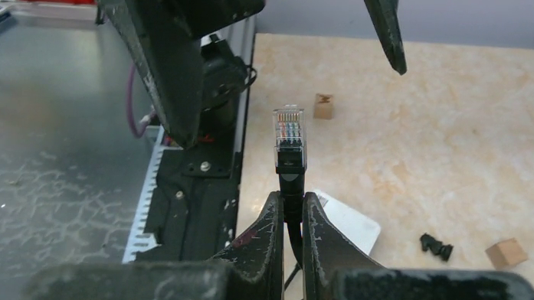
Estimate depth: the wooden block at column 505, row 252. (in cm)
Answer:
41.8
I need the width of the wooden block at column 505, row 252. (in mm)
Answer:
40
